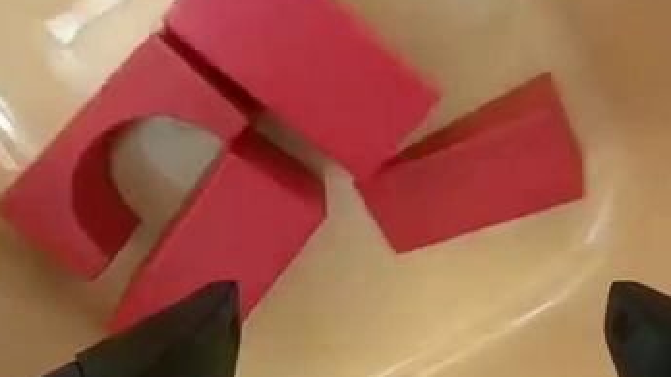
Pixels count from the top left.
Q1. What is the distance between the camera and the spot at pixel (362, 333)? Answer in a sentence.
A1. It's 20.0 centimeters away.

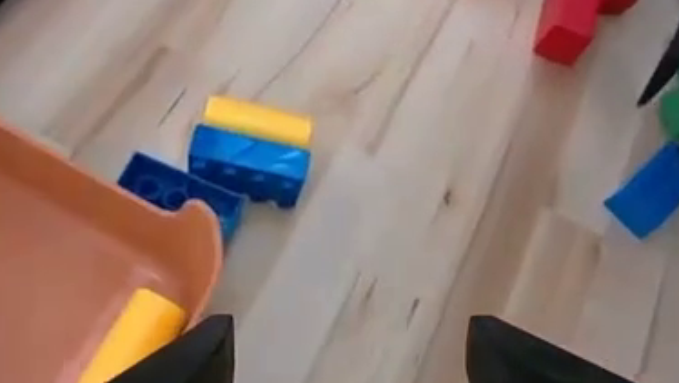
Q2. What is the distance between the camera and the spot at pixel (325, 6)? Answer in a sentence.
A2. It's 41.6 centimeters away.

